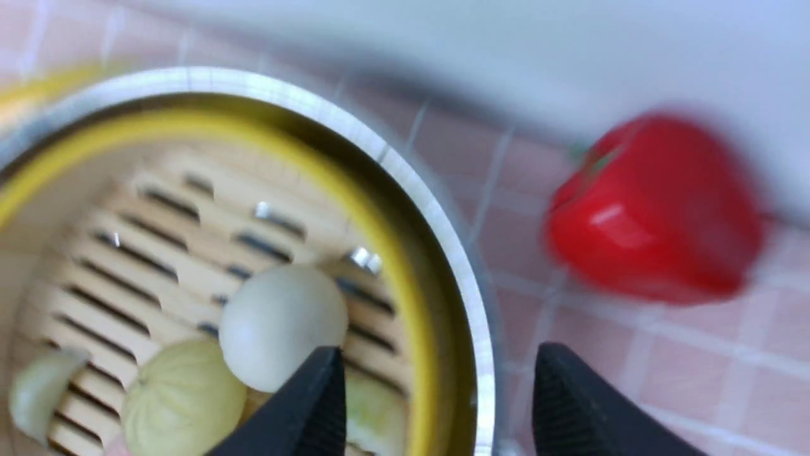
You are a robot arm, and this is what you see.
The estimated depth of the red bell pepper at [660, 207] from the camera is 218 mm.
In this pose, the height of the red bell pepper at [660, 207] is 74 mm.
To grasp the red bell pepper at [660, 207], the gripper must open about 79 mm.
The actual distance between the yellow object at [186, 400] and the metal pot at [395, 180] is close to 122 mm.
